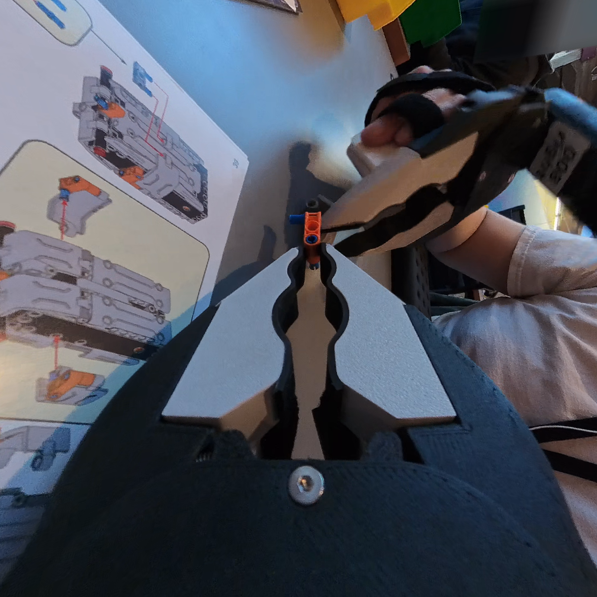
Question: How far is point (575, 509) from where the picture was taken, in mm? Don't use digits.
Answer: Two hundred seventy-three millimetres

Question: How distant is point (310, 356) from point (23, 384), in mm? Don't use digits.
Answer: One hundred twenty-five millimetres

Question: Which sits further from the lens, point (528, 290) or point (310, 356)?
Answer: Point (528, 290)

Question: Point (74, 151) and point (408, 69): which is further from the camera?
Answer: Point (408, 69)

